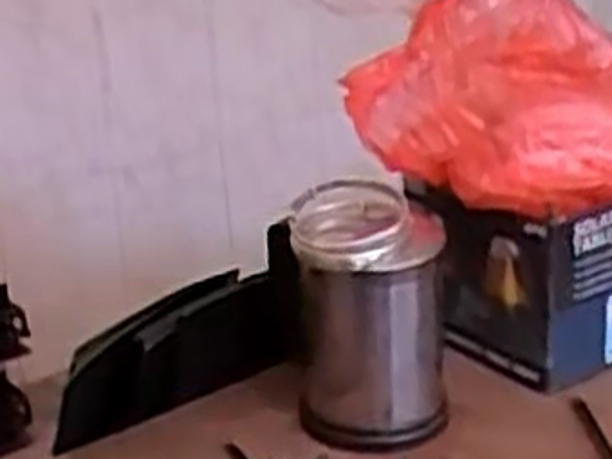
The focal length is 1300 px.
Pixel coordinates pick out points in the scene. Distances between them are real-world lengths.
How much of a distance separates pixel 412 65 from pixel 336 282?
0.139 meters

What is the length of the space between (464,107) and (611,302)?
0.143 meters

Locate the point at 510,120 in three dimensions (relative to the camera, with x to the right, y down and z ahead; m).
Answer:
(0.120, -0.064, 0.775)

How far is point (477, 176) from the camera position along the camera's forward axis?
745 millimetres

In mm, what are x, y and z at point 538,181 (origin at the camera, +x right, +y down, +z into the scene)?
(132, -27, 746)

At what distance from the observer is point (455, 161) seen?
74.2cm

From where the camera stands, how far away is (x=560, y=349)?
2.487ft

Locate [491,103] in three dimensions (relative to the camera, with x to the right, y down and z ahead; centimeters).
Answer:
(10.9, -7.4, 77.3)

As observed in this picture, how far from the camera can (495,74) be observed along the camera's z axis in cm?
76.1

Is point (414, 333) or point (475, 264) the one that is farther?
point (475, 264)

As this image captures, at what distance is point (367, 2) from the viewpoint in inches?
30.96

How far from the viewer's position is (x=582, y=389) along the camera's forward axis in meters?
0.763

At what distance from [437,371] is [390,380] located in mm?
33

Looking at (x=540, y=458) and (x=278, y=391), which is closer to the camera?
(x=540, y=458)

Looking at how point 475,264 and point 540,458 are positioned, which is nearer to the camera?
point 540,458

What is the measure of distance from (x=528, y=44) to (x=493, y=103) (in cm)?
4.0

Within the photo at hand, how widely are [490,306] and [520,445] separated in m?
0.092

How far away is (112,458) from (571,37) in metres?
0.350

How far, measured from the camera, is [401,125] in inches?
29.90

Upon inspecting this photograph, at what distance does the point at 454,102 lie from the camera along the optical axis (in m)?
0.754

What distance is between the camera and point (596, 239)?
74.4 cm
